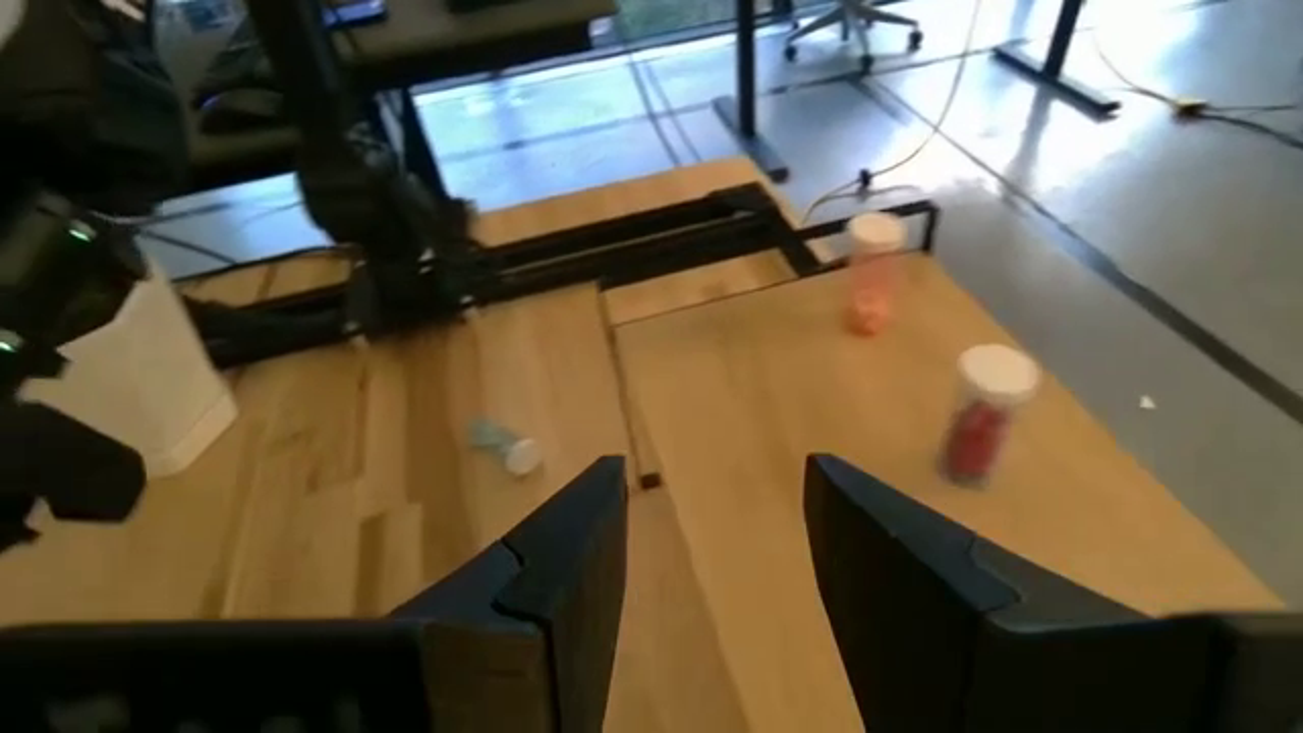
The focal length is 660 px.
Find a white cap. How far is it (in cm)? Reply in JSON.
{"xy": [1002, 373], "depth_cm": 24.5}
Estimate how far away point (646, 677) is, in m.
0.377
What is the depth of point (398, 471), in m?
0.505
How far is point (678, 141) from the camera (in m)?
2.678
